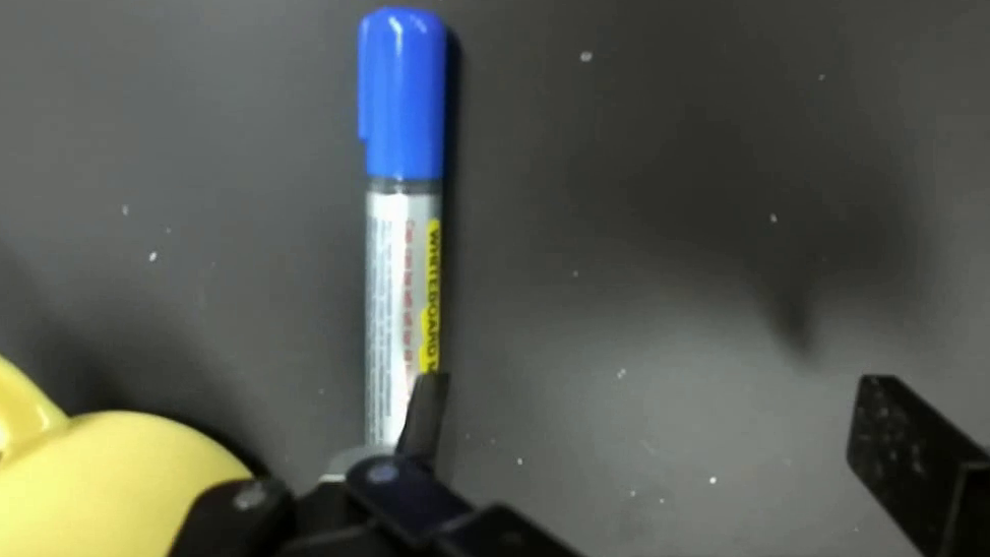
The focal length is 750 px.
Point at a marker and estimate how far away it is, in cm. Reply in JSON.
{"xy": [403, 34], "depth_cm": 16.1}
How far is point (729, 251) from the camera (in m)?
0.186
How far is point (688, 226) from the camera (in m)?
0.185
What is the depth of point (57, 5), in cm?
17.8
